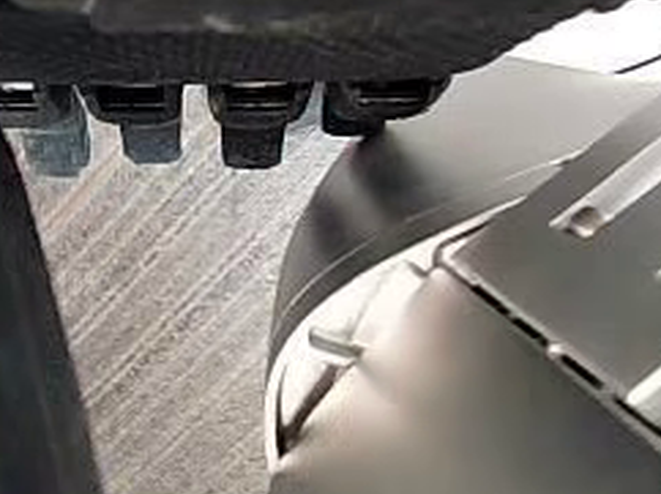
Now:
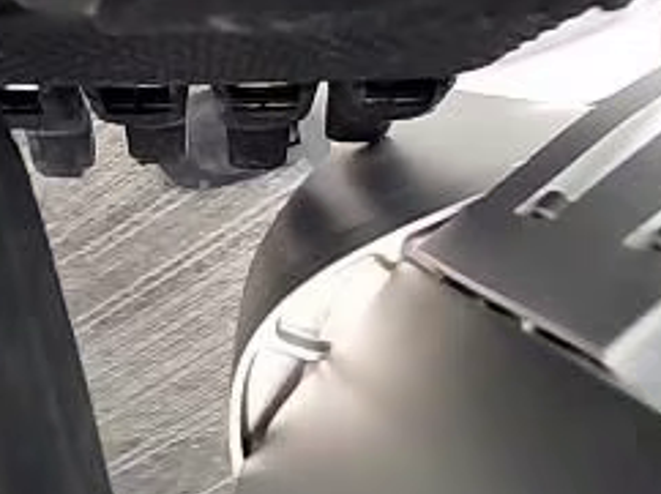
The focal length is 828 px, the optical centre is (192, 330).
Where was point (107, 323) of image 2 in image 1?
hidden
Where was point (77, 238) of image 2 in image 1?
hidden
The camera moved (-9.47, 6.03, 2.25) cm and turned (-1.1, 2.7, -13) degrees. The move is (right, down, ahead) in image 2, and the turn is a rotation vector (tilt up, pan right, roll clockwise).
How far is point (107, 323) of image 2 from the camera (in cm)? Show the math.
Match in image 1: hidden, so can't triangulate
Depth ≈ 67.2 cm
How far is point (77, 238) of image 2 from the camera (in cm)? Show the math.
Match in image 1: hidden, so can't triangulate
Depth ≈ 65.6 cm
